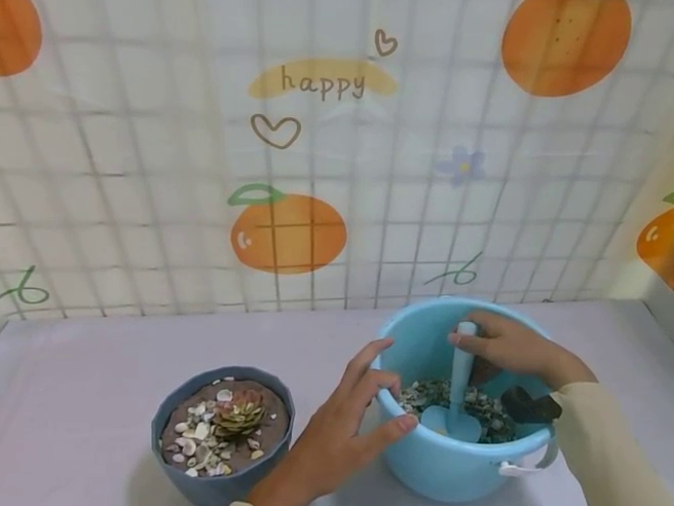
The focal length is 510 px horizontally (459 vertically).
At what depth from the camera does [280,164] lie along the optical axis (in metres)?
0.639

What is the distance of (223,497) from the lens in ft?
1.691

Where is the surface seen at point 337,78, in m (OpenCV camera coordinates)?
(0.000, -0.214, 0.557)

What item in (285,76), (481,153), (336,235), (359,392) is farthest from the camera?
(336,235)

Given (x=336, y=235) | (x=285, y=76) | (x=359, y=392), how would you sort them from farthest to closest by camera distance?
(x=336, y=235)
(x=285, y=76)
(x=359, y=392)

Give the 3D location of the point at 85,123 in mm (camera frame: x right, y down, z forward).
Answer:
(-274, -160, 600)

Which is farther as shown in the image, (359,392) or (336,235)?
(336,235)

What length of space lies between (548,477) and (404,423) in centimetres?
25.5

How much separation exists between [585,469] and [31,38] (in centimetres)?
66.1

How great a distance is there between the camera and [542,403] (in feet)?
1.548

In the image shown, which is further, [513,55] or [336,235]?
[336,235]

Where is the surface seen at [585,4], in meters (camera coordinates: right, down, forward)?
(0.262, -0.293, 0.493)

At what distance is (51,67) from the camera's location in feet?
1.806

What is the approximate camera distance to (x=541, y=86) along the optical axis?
0.562 metres

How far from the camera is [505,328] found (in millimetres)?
531

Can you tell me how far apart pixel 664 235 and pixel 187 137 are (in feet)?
2.297

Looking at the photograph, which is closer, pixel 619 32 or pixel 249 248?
pixel 619 32

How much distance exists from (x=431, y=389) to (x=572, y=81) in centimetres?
47.0

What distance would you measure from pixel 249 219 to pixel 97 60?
262mm

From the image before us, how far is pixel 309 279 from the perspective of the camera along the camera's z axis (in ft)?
2.644

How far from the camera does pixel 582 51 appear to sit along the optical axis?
1.740 ft

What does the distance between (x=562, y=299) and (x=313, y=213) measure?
483 millimetres

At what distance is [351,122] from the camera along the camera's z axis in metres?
0.600
